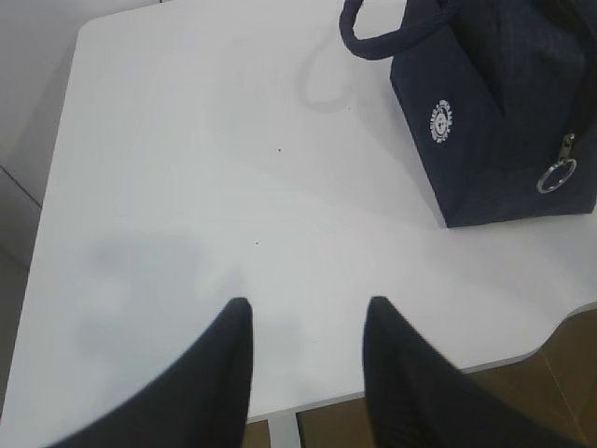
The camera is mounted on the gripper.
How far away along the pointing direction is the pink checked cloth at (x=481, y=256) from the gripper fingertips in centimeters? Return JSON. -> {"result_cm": null}
